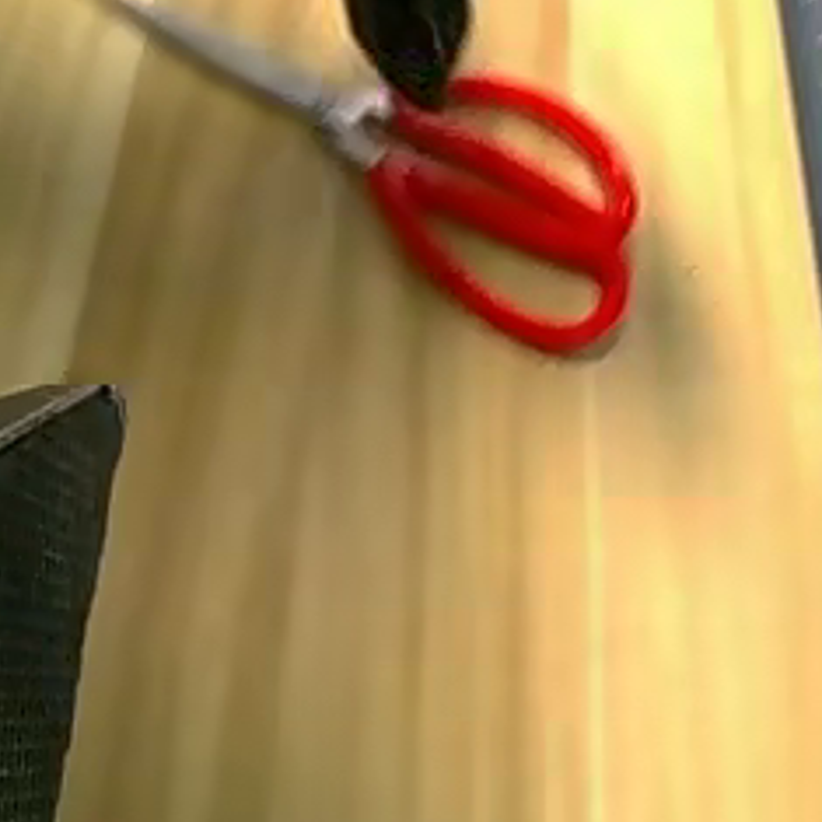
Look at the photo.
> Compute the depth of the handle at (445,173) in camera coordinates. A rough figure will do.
39 cm
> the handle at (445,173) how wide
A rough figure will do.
8 cm
